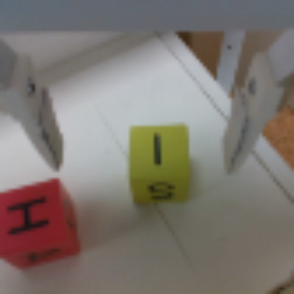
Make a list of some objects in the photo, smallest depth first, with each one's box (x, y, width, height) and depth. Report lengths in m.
1. red letter cube: [0, 178, 80, 92], 0.186 m
2. yellow letter cube: [130, 126, 59, 77], 0.223 m

